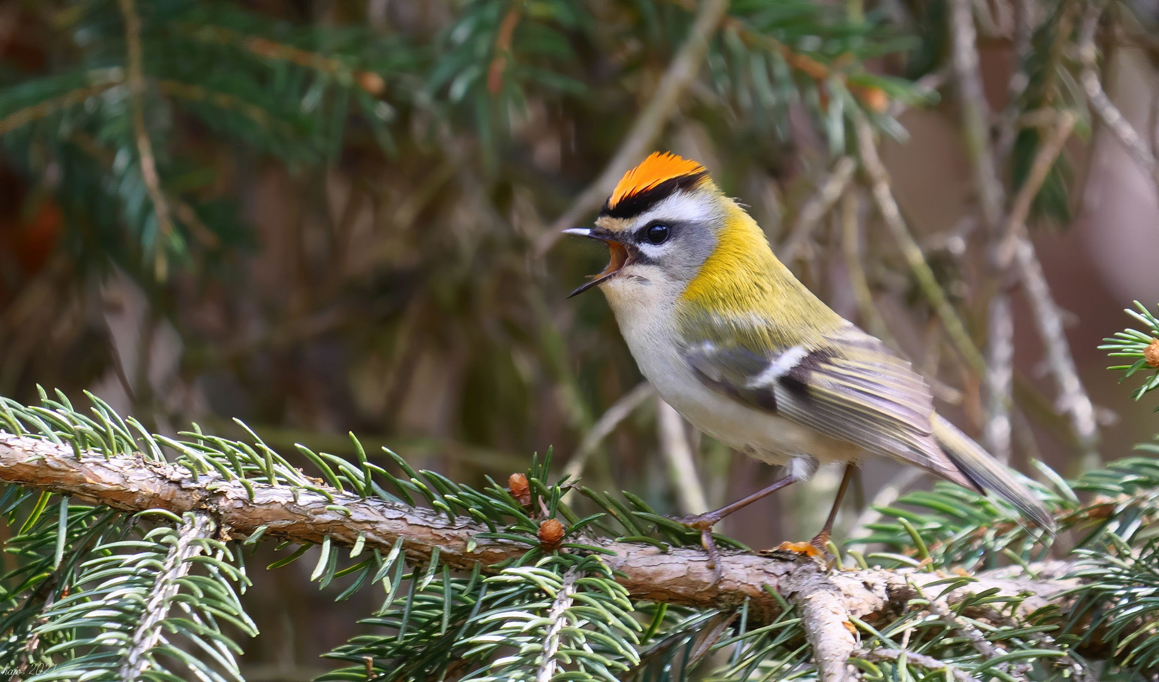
1. Camera distance of the firecrest bird near column 763, row 348?
194 millimetres.
2. Whats the length of the firecrest bird near column 763, row 348
86 millimetres, roughly.
3. Quick check: the firecrest bird near column 763, row 348 wider than 100 millimetres? Write 1 for yes and 0 for no.
0
